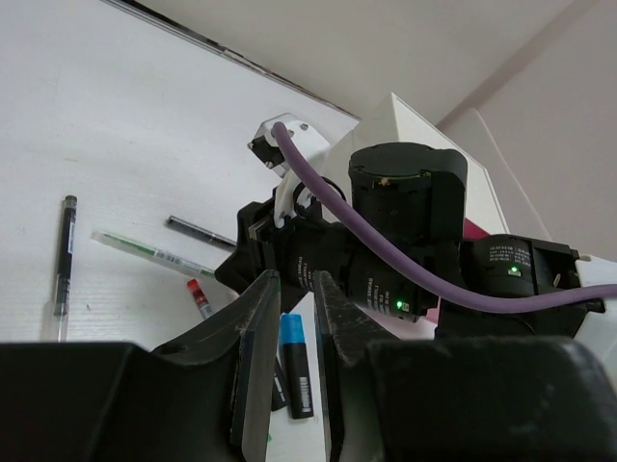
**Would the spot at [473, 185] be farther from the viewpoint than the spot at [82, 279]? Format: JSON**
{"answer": true}

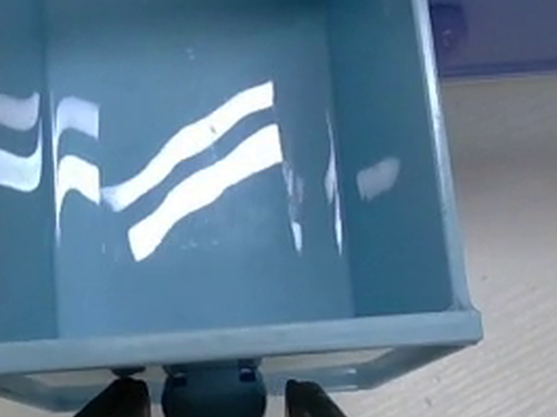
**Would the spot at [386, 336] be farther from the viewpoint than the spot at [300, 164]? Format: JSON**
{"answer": false}

